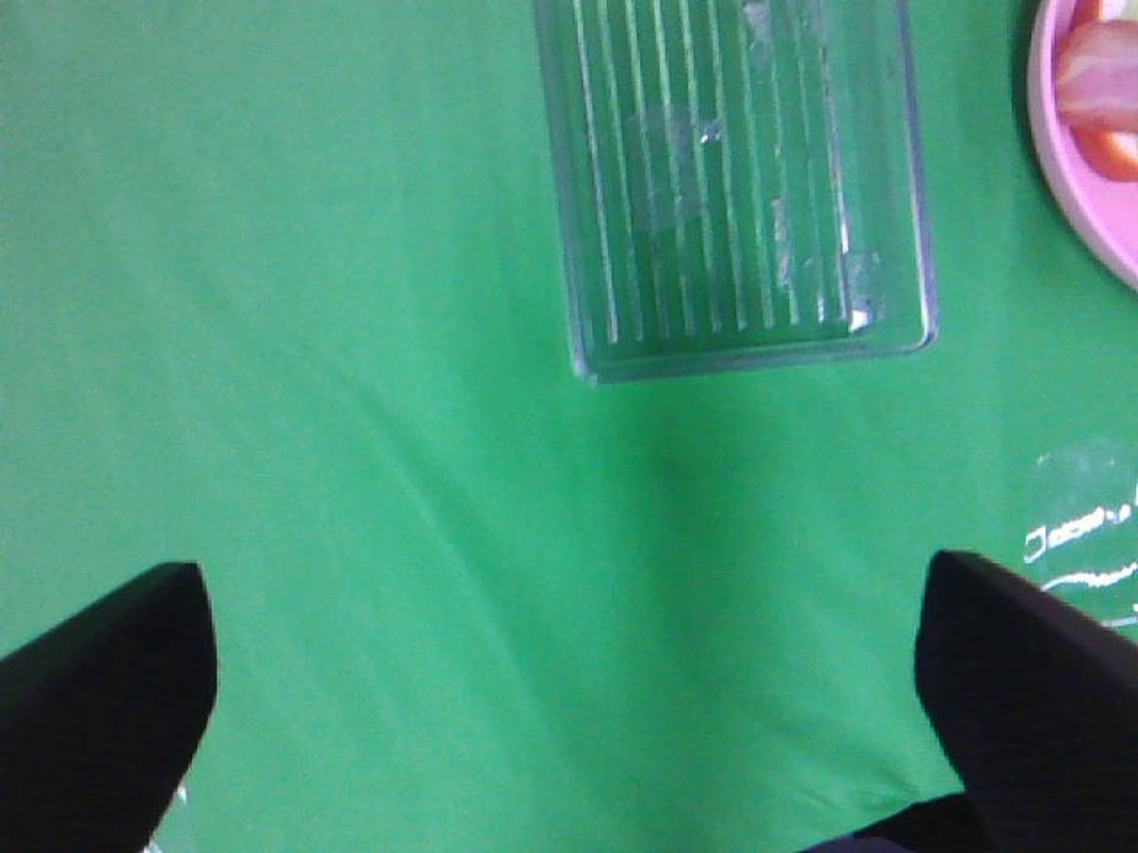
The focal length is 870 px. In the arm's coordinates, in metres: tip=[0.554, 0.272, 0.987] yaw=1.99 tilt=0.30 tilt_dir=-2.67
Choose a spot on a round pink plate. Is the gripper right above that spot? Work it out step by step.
Round pink plate: pixel (1099, 205)
Where the gripper would land: (561, 422)
Gap right in the picture ≈ 0.210 m
Gap up in the picture ≈ 0.094 m
Picture right, in the arm's axes = (cos(yaw), sin(yaw)) = (cos(1.99), sin(1.99)) = (-0.407, 0.913)
Picture up, in the arm's axes = (-sin(yaw), cos(yaw)) = (-0.913, -0.407)
Move = gap right * picture right + gap up * picture up = 0.210 * (-0.407, 0.913) + 0.094 * (-0.913, -0.407) = (-0.171, 0.153) m
Target = tip + move = (0.554, 0.272) + (-0.171, 0.153) = (0.383, 0.425) m
Distance to move = sqrt((-0.171)^2 + 0.153^2) = 0.229 m
Lined up (within 0.02 m)? 0.229 >= 0.02, so no
